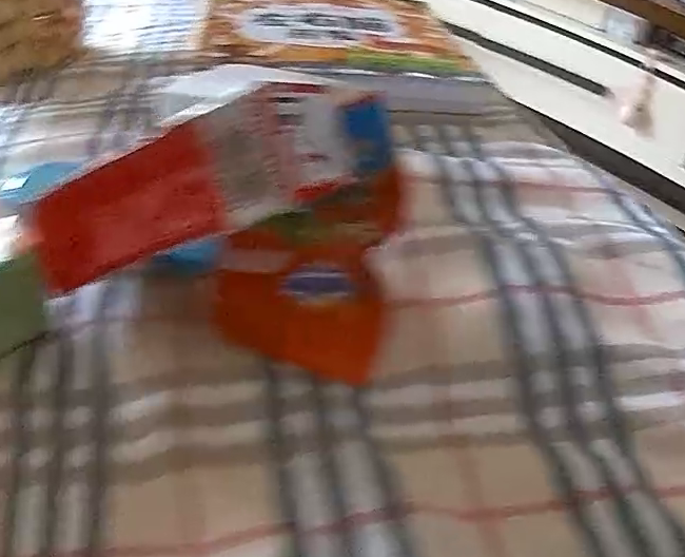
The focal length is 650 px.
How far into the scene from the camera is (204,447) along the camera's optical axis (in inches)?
6.53

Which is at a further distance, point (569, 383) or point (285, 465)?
point (569, 383)

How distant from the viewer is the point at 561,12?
137.7cm

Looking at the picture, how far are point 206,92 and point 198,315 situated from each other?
10.9 cm

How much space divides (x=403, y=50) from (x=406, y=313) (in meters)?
0.21

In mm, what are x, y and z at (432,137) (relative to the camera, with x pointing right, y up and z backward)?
(41, 68, -309)

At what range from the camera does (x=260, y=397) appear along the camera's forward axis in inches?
7.02

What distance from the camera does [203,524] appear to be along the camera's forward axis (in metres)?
0.15

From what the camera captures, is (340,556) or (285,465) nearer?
(340,556)

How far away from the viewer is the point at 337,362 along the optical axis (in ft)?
0.63

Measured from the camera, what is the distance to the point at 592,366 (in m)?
0.19

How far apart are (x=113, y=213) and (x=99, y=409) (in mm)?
54

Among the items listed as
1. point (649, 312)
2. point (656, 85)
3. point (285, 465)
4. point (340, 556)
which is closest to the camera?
point (340, 556)

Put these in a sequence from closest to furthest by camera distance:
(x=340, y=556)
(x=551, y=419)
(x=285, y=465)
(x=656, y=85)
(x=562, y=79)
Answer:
(x=340, y=556)
(x=285, y=465)
(x=551, y=419)
(x=656, y=85)
(x=562, y=79)

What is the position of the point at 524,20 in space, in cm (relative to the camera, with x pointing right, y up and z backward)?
(38.4, 62.0, -140.8)

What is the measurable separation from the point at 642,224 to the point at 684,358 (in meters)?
0.08

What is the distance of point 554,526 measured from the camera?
0.498 feet

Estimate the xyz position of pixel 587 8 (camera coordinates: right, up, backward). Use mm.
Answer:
(511, 643, -1334)

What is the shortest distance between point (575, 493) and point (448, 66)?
0.26m

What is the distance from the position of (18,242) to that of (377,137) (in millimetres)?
113

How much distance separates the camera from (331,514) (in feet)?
0.49

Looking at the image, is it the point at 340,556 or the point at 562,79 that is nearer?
the point at 340,556

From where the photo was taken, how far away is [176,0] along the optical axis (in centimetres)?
52.0
